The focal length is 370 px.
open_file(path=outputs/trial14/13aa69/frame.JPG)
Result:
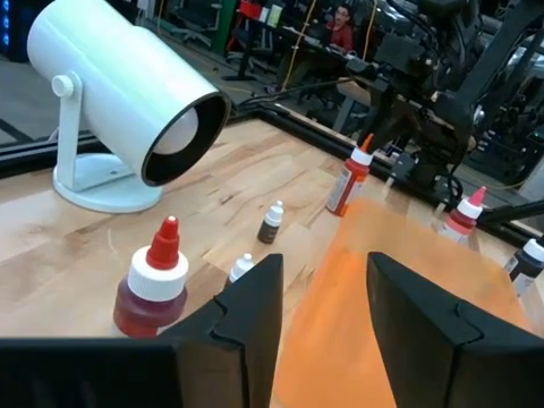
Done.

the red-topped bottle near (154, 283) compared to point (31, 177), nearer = The red-topped bottle near (154, 283).
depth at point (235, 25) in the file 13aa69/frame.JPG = 4576 millimeters.
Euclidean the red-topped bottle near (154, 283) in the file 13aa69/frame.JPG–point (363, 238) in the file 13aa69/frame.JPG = 310 millimeters.
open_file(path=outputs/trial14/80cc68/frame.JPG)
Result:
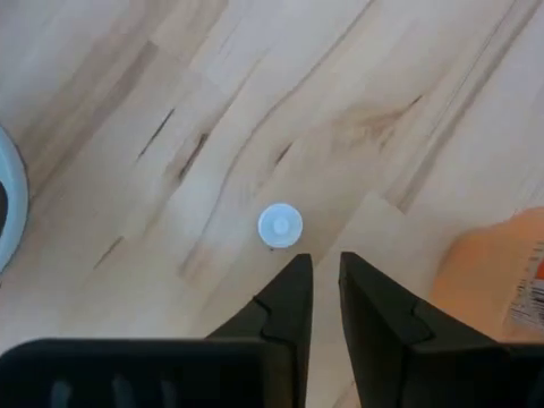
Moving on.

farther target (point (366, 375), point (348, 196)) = Point (348, 196).
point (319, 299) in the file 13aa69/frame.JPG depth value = 351 millimeters.
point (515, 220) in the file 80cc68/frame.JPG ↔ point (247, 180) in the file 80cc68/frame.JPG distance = 129 millimeters.
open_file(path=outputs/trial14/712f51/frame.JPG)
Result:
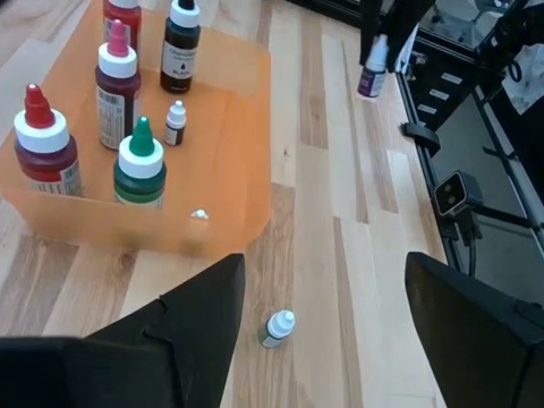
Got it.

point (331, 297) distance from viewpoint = 335 millimeters.
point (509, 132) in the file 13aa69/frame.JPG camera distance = 3563 millimeters.
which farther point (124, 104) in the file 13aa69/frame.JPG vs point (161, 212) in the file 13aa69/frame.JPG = Point (161, 212) in the file 13aa69/frame.JPG.
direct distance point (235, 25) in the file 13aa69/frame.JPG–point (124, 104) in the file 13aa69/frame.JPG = 4790 millimeters.
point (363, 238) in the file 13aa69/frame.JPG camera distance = 438 millimeters.
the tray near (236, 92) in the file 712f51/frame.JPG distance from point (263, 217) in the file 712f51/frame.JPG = 235 millimeters.
